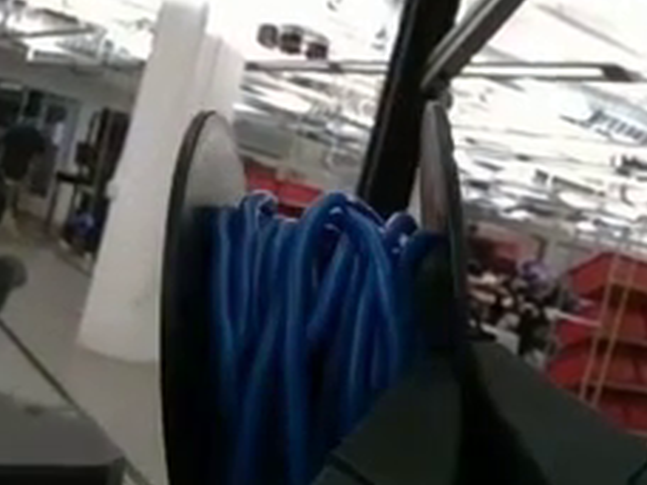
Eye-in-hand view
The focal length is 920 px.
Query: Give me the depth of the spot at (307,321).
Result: Measured from the camera, the spot at (307,321) is 0.113 metres away.
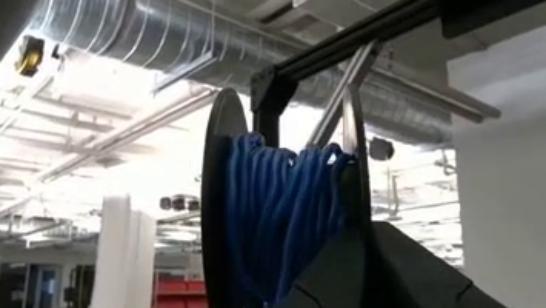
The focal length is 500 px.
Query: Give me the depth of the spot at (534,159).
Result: Measured from the camera, the spot at (534,159) is 3.420 metres away.
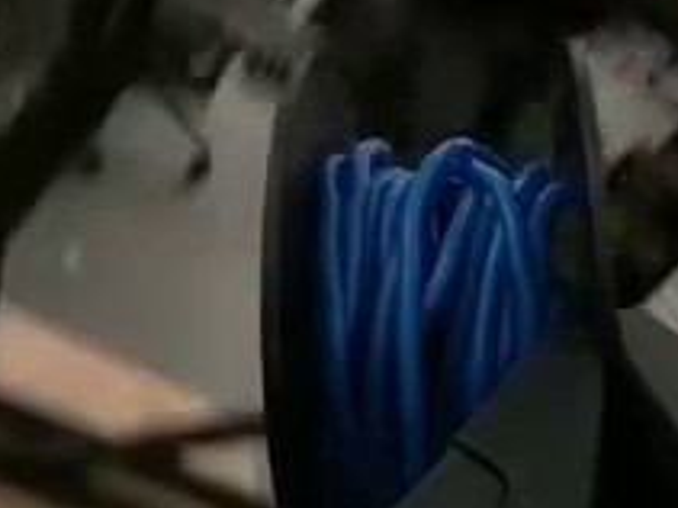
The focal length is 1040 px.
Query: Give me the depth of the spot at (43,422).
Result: Measured from the camera, the spot at (43,422) is 0.895 metres away.
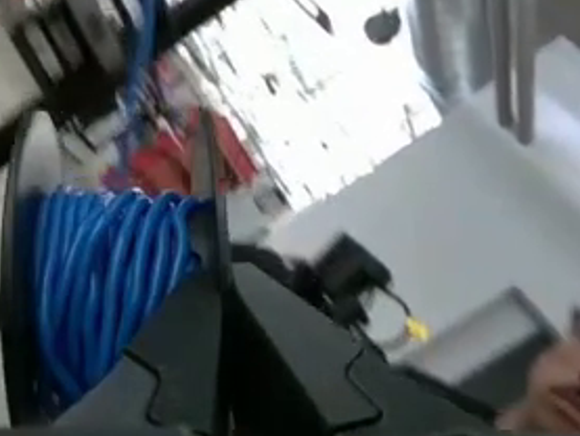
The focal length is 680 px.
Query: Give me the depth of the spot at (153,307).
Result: Measured from the camera, the spot at (153,307) is 0.107 metres away.
